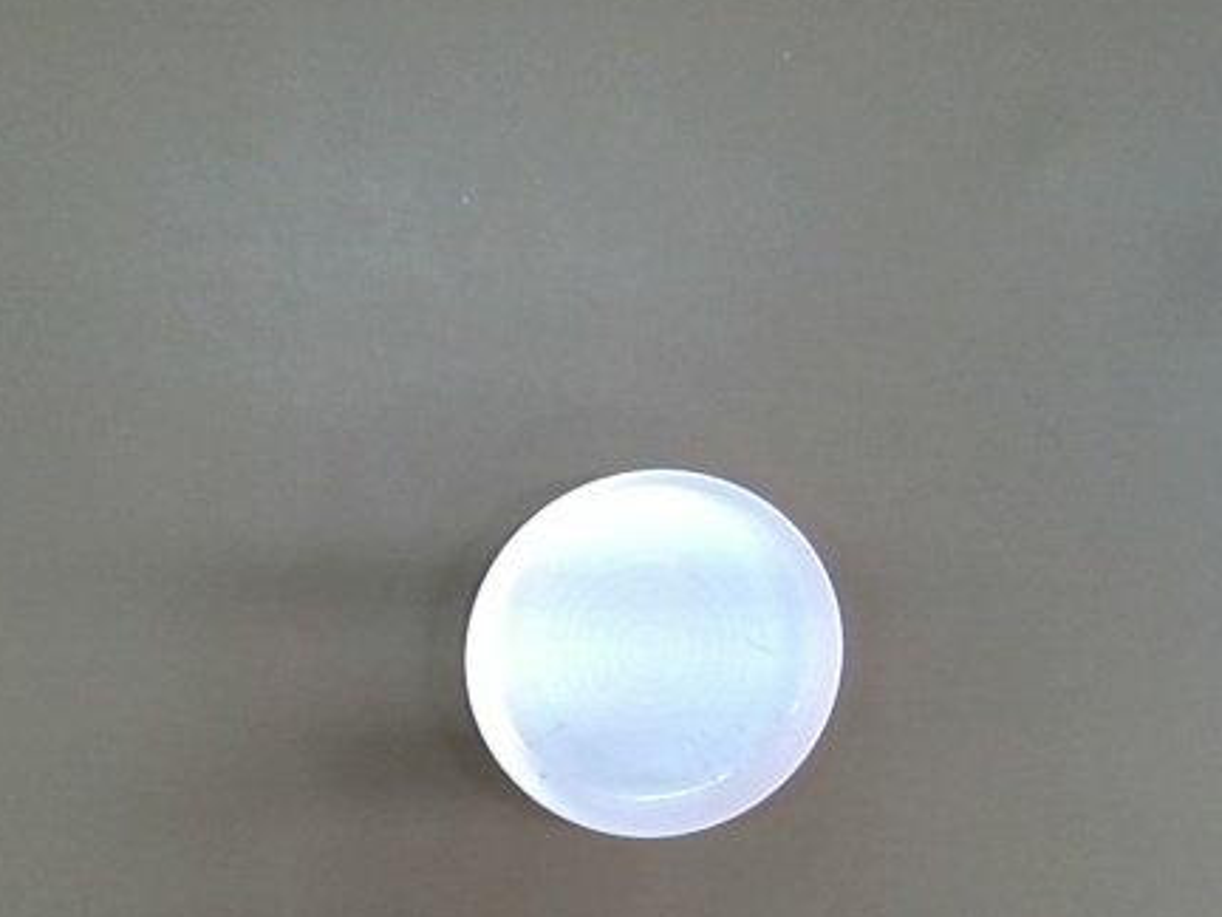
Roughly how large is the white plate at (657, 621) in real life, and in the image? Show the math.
True size ~ 18.8 cm
Edges: (465, 653), (841, 653)
Size in pixels = 841 - 465 = 376 px
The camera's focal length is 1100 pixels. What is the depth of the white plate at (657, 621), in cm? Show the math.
Distance from the camera = focal length * true size / size in pixels = 1100 * 18.8 / 376 = 55.0 cm
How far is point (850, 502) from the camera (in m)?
0.544
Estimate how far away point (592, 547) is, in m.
0.538
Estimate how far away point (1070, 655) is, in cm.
56.2
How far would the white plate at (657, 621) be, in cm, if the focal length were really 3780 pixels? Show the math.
Distance from the camera = focal length * true size / size in pixels = 3780 * 18.8 / 376 = 189.0 cm
